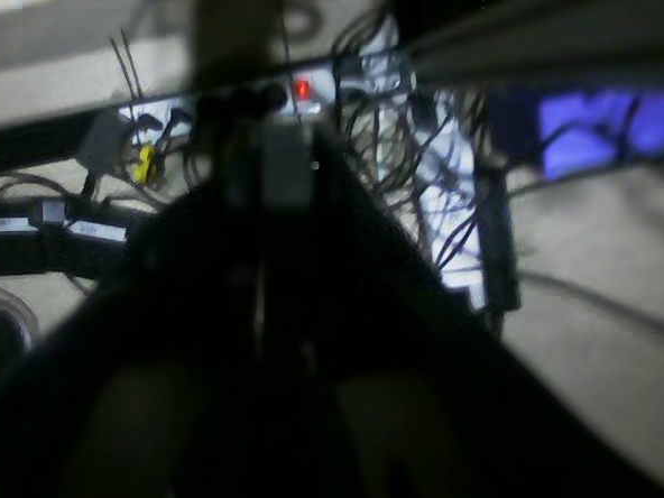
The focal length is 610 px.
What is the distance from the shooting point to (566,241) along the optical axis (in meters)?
0.835

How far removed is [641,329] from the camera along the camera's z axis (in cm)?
86.9

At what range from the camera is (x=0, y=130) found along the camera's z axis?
742mm

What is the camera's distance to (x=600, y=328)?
873 mm

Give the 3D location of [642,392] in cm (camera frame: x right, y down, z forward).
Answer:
(42.9, 19.7, 90.0)

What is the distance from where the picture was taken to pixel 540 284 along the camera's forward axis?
0.858 meters

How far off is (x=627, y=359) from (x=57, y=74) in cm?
84.8

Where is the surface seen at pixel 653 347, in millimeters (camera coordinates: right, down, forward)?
(435, 131, 876)

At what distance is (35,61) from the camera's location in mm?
718

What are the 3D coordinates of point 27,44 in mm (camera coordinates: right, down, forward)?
(-378, -254, 713)

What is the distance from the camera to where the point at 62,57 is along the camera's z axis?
2.347ft

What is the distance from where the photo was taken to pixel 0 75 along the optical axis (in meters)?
0.726

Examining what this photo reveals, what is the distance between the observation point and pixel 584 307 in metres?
0.865
